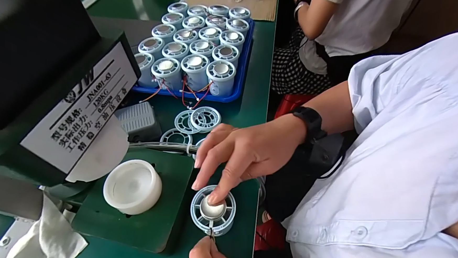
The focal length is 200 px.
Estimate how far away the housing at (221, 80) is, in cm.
41.3
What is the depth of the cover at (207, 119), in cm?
38.6
